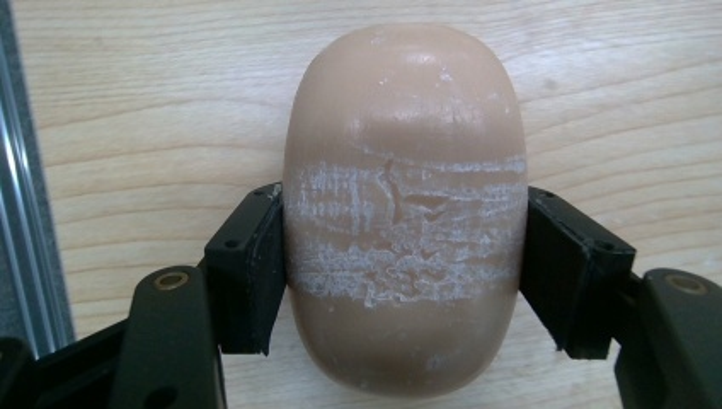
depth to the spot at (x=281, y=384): 124 mm.
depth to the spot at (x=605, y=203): 118 mm.
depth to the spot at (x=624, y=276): 67 mm.
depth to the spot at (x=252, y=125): 115 mm.
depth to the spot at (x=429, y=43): 72 mm.
